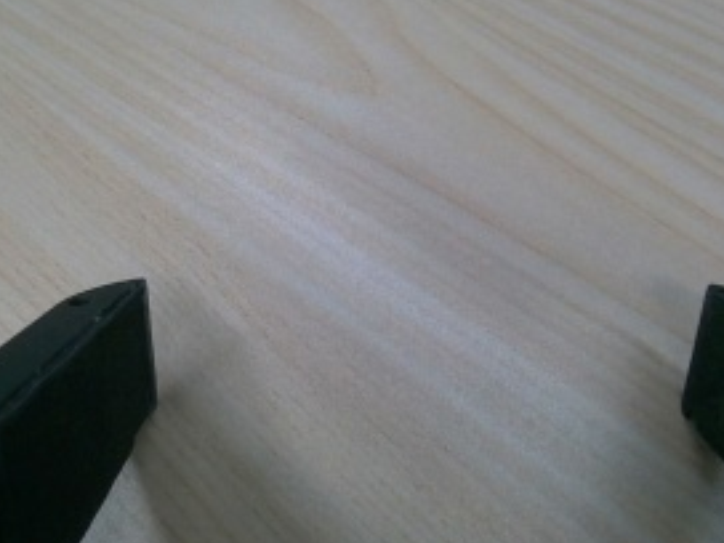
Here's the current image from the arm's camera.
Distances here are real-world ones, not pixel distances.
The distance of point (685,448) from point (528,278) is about 3.8 cm.
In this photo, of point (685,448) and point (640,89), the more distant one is point (640,89).
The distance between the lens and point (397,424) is 9.7 cm.
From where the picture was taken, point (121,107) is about 12.7 cm away.
